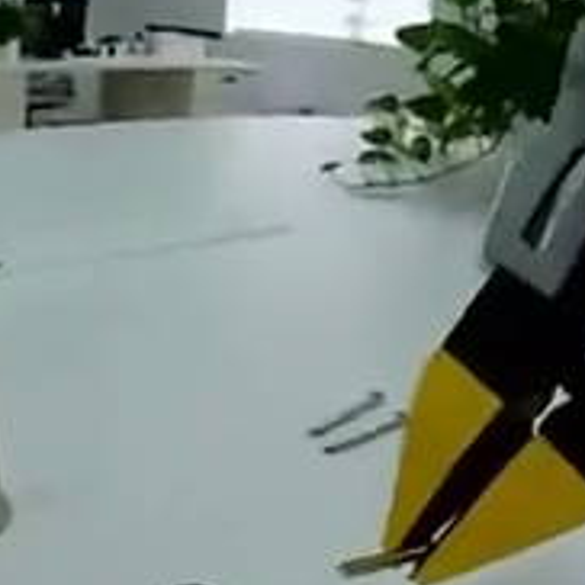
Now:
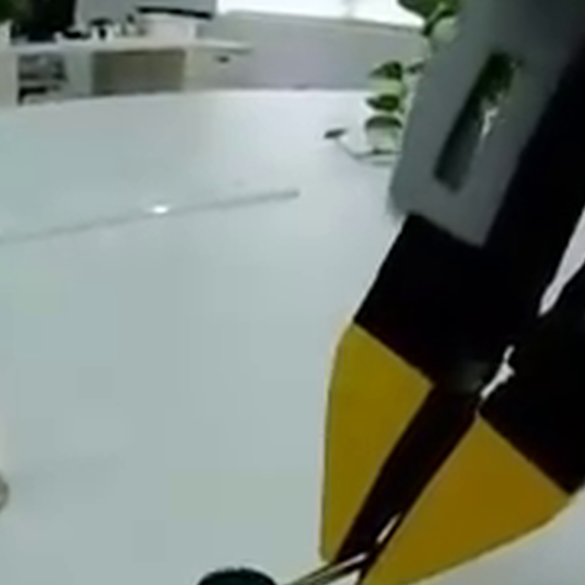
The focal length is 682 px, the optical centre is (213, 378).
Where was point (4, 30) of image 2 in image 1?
[14, 46]
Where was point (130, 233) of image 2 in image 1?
[131, 266]
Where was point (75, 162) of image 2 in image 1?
[81, 191]
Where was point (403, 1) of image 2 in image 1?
[401, 34]
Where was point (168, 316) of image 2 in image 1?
[164, 350]
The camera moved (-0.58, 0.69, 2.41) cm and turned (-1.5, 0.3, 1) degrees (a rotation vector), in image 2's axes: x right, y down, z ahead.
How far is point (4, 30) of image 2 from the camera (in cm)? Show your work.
In image 1: (14, 46)
Lens distortion: too large to triangulate
Depth ~ 292.3 cm
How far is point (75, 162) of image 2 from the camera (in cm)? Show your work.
In image 1: (81, 191)
Lens distortion: too large to triangulate
Depth ~ 60.8 cm
